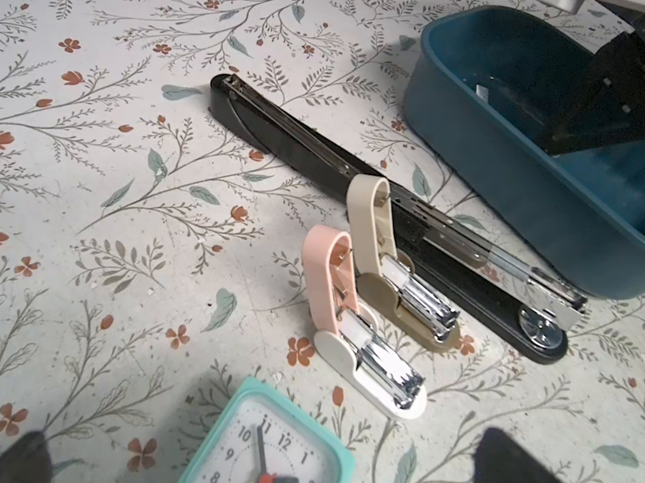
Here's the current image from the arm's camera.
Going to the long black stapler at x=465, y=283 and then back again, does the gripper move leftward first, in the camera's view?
no
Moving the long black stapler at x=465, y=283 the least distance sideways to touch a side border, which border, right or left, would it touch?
right
